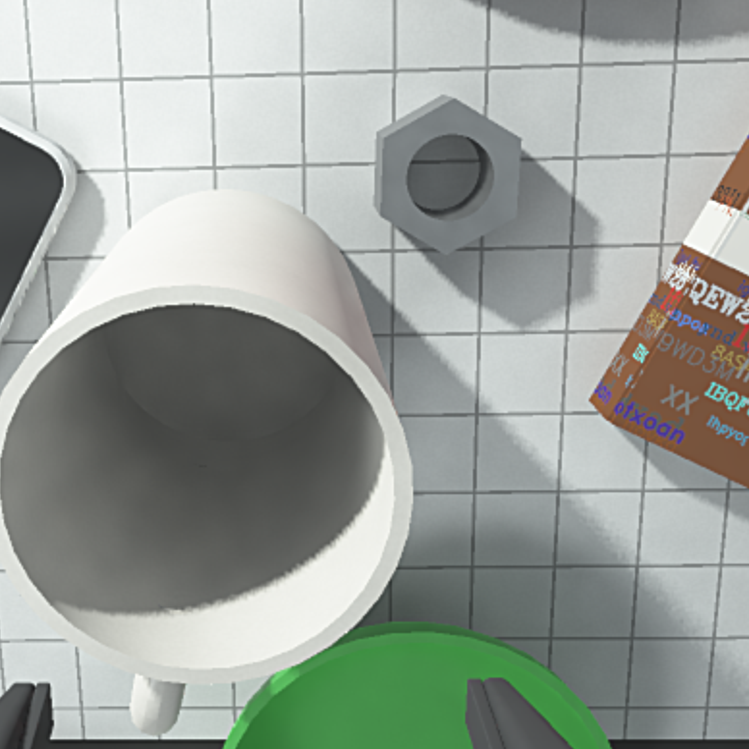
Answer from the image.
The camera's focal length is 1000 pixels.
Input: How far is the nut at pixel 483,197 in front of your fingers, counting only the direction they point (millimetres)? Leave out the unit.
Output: 117
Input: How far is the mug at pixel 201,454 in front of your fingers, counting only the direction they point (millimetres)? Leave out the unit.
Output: 116
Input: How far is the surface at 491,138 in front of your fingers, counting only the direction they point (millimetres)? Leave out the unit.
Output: 114
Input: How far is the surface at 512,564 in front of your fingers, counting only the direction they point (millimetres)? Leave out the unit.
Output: 126
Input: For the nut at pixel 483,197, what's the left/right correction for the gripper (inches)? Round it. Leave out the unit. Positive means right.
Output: +2
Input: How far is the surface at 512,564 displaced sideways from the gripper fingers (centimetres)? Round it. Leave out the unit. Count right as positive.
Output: +7
